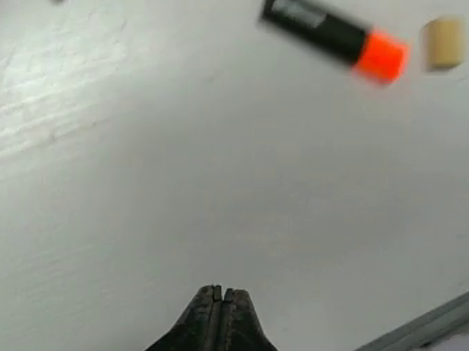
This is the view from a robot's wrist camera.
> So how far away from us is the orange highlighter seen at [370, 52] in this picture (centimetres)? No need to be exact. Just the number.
37
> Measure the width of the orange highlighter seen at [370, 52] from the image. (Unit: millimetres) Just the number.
25
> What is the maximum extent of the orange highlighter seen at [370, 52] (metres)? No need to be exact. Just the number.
0.11
